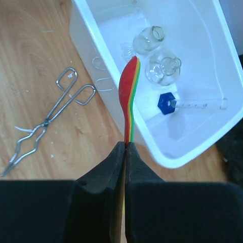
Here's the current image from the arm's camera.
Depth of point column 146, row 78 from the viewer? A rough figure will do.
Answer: 47 cm
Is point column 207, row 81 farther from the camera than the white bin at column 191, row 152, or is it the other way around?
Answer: Point column 207, row 81
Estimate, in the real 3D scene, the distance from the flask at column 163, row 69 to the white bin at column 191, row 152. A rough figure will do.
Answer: 20 cm
